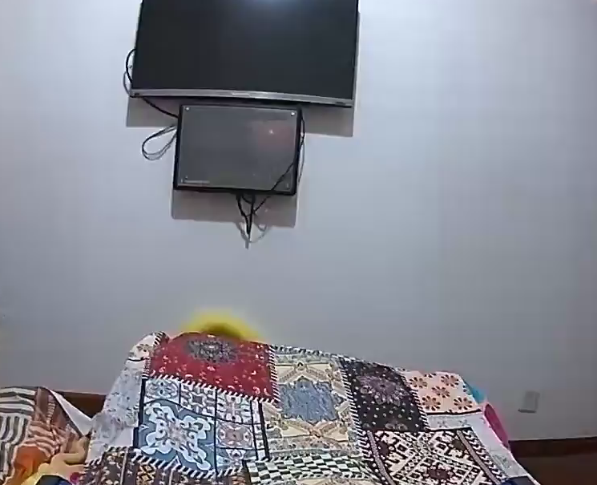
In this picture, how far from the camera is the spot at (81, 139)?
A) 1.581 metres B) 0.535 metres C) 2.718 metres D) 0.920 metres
A
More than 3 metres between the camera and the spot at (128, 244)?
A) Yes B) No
B
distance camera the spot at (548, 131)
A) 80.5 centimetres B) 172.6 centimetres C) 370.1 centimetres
B
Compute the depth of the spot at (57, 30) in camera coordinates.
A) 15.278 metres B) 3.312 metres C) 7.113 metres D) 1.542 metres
D
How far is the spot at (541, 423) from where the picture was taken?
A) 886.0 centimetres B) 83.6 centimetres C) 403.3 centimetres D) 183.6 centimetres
D
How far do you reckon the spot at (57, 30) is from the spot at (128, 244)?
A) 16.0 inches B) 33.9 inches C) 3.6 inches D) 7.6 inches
B
